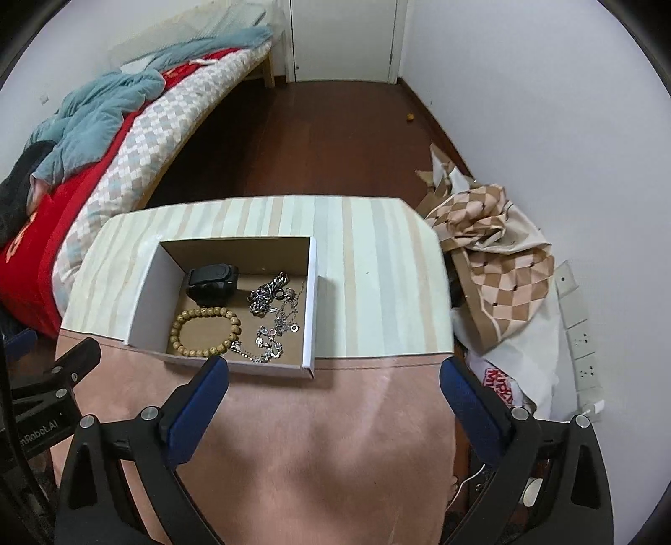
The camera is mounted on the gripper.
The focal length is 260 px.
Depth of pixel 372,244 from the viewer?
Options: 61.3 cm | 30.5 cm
30.5 cm
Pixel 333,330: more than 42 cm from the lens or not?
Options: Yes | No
No
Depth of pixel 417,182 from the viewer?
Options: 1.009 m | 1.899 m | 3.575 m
1.009 m
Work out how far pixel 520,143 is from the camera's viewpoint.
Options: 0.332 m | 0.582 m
0.582 m
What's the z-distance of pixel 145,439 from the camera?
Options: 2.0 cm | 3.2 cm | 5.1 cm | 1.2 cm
5.1 cm
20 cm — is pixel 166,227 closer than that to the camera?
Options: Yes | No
No
